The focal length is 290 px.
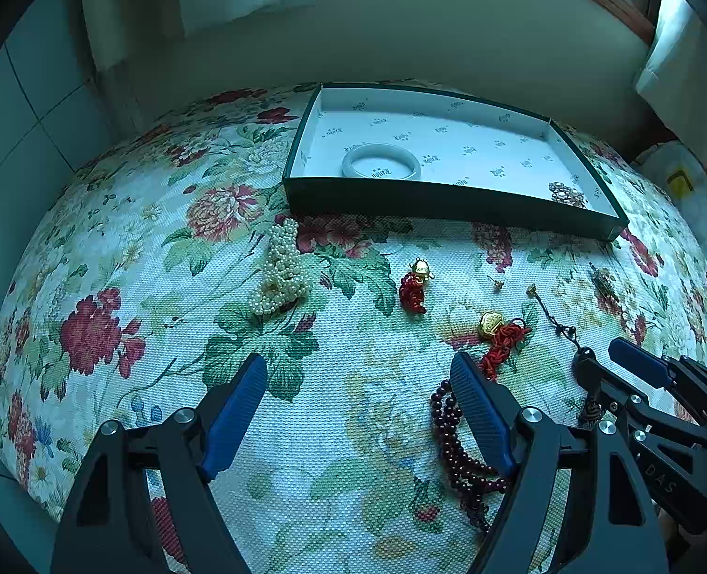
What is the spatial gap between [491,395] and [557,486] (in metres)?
0.119

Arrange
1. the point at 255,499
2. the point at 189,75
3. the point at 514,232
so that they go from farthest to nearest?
the point at 189,75 > the point at 514,232 > the point at 255,499

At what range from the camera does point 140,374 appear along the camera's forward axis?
0.144 metres

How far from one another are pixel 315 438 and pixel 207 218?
187 mm

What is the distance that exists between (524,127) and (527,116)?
0.064 feet

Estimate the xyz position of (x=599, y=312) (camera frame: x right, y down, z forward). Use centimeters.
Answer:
(20.2, 2.2, 17.1)

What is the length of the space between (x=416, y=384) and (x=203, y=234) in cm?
19.0

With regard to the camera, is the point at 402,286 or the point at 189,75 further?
the point at 189,75

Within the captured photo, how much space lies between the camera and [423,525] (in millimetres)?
107

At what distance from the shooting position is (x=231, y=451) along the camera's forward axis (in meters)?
0.075

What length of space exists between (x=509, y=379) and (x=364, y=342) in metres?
0.092

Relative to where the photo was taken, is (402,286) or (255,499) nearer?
(255,499)

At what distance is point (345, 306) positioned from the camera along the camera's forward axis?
17.4cm

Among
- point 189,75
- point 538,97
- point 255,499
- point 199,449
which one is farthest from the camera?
point 538,97

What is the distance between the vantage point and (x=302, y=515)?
110 mm

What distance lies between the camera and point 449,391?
0.146m

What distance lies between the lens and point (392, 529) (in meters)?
0.107

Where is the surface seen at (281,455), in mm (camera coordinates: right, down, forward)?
(-38, 87, 128)

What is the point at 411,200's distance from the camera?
198 millimetres

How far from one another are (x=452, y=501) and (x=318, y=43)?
0.639 m

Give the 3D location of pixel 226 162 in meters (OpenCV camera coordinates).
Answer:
(-0.132, -0.128, 0.257)

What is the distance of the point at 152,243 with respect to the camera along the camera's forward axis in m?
0.201
